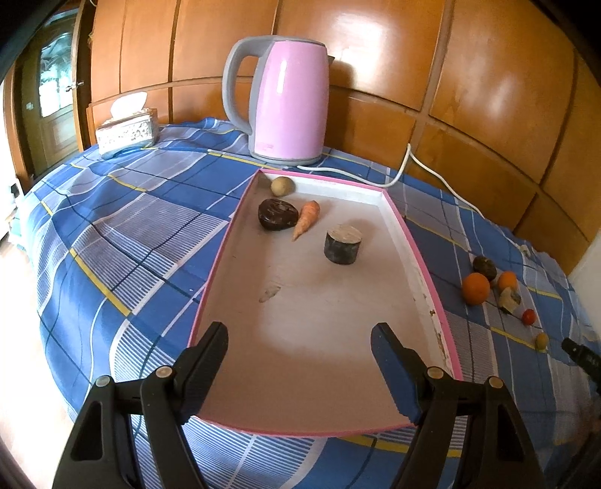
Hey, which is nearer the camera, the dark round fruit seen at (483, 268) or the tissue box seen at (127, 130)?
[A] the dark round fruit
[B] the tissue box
[A] the dark round fruit

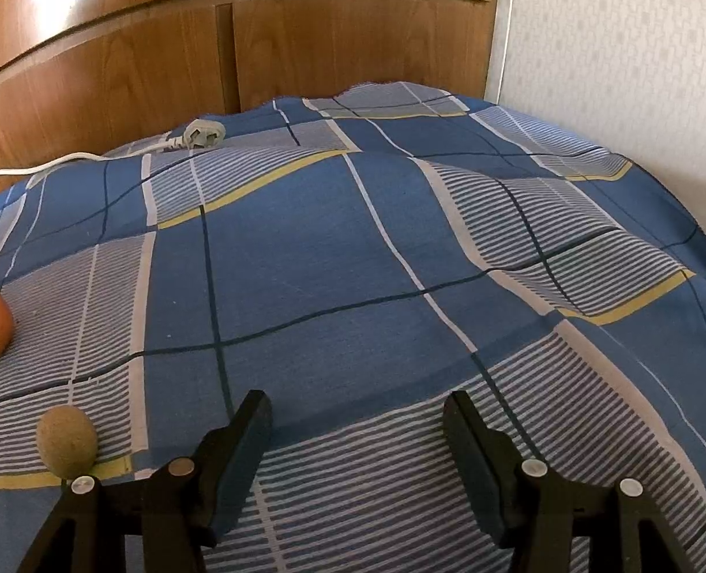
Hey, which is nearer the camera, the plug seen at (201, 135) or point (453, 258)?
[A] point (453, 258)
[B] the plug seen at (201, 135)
[A] point (453, 258)

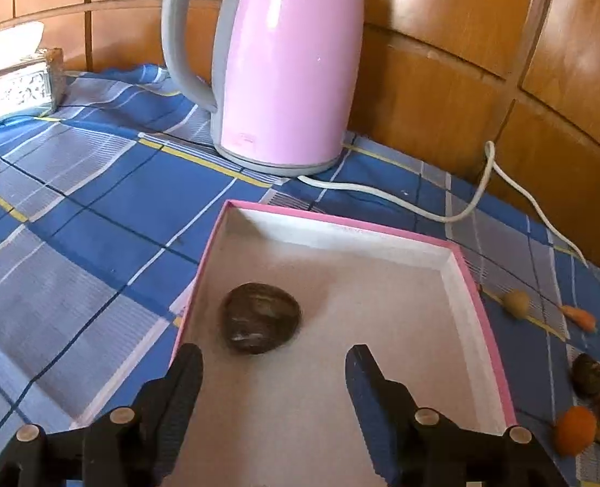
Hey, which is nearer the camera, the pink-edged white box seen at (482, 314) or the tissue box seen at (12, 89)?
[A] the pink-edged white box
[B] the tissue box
[A] the pink-edged white box

